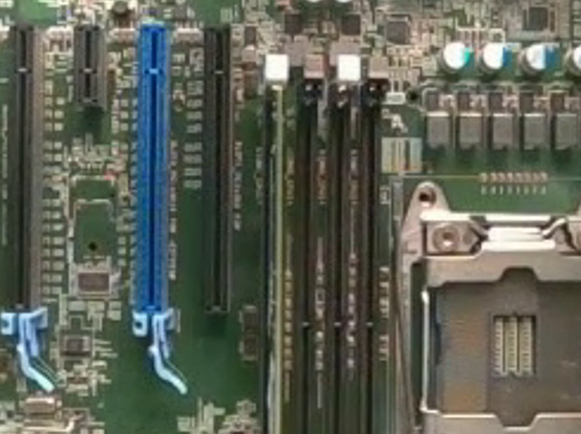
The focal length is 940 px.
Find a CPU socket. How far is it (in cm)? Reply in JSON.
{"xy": [511, 392], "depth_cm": 30.2}
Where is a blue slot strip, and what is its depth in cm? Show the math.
Pixel: (152, 316)
Endpoints: (144, 27), (161, 377)
Span in pixels = √((161 − 144)² + (377 − 27)²) = 350 px
Real span ≈ 10.9 cm
Distance = focal length × real span ÷ span in pixels = 940 × 10.9 ÷ 350 = 29.3 cm
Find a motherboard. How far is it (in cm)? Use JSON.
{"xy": [200, 202], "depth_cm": 30.4}
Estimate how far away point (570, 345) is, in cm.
30.3
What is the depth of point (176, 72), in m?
0.30
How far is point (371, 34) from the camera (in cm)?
30.6
